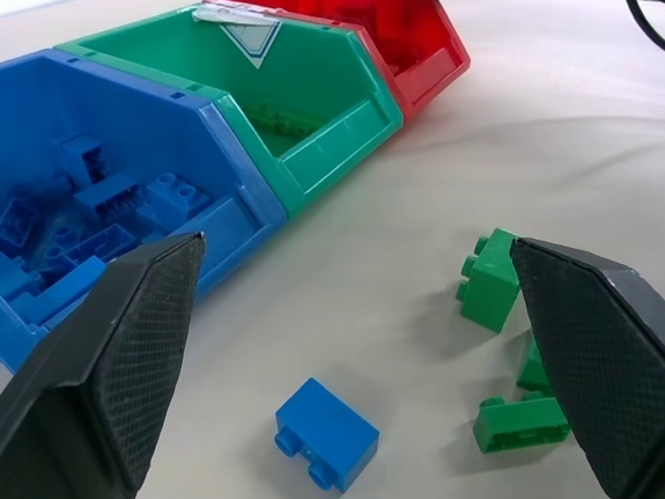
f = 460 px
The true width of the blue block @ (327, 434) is 2.1 cm.
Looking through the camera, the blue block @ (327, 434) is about 15.1 cm away.
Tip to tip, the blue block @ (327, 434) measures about 3.3 cm.
